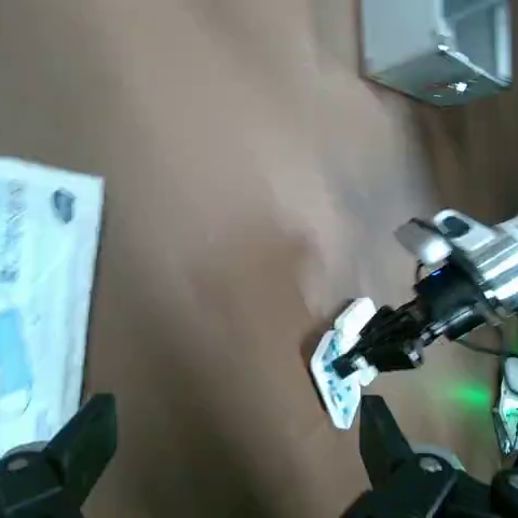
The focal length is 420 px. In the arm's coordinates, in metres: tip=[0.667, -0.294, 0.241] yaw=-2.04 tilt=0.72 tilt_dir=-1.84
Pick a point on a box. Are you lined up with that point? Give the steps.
Box: pixel (344, 397)
Spot straight below the gripper: (71, 330)
Error right in the picture ≈ 0.335 m
Error up in the picture ≈ -0.121 m
Picture right, in the arm's axes = (cos(yaw), sin(yaw)) = (cos(-2.04), sin(-2.04)) = (-0.452, -0.892)
Picture up, in the arm's axes = (-sin(yaw), cos(yaw)) = (0.892, -0.452)
Move = error right · picture right + error up · picture up = 0.335 · (-0.452, -0.892) + (-0.121) · (0.892, -0.452) = (-0.259, -0.244) m
Target = tip + move = (0.667, -0.294) + (-0.259, -0.244) = (0.408, -0.538) m
Length of the move = √((-0.259)² + (-0.244)²) = 0.356 m
Lined up (within 0.02 m)? 0.356 ≥ 0.02, so no
